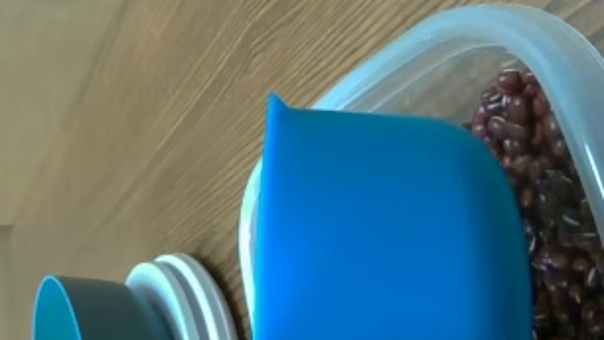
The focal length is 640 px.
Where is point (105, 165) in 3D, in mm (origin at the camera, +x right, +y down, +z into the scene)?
(-201, -4, 644)

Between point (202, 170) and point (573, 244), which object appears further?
point (202, 170)

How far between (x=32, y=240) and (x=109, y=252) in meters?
0.391

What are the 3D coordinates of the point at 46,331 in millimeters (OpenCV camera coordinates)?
(-193, 122, 467)

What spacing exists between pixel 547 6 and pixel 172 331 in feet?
0.956

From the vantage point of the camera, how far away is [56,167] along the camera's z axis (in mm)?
826

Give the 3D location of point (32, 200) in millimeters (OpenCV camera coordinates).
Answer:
(-411, 47, 952)

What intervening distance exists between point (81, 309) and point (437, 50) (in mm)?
281

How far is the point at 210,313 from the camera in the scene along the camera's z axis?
1.325 feet

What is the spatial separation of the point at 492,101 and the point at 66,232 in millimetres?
685

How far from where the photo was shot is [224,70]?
1.401 feet

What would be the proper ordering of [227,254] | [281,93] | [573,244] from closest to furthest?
[573,244], [281,93], [227,254]

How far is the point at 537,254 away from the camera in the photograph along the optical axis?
0.636 feet

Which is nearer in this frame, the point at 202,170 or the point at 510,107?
the point at 510,107

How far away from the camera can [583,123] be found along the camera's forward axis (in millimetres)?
136

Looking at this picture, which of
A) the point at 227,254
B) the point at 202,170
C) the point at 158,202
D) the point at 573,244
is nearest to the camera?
the point at 573,244

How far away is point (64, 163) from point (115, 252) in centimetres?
21.8

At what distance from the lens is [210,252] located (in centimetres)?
44.4

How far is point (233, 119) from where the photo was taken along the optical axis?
416 millimetres

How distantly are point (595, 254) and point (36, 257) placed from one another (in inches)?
35.36

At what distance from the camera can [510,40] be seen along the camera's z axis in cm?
15.1

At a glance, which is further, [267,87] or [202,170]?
[202,170]

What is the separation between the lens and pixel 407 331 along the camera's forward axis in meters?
0.101
